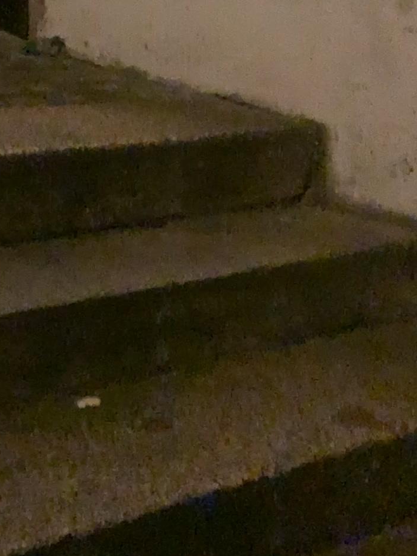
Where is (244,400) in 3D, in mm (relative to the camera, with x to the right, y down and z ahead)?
(55, 189, 1479)

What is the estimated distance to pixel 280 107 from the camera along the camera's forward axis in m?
2.04

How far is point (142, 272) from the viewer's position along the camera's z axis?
5.02 ft

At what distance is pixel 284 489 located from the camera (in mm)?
1322

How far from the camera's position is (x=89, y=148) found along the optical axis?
168 cm

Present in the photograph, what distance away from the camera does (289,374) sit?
1579 millimetres

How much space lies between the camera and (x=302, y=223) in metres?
1.85

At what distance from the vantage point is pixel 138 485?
1221 mm

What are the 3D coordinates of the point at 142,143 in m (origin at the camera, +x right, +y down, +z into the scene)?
(-0.12, -0.25, 1.74)

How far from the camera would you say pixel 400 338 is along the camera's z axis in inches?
68.8

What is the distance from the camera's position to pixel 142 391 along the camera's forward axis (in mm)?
1473

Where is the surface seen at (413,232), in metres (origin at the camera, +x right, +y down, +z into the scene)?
(0.39, -0.09, 1.83)
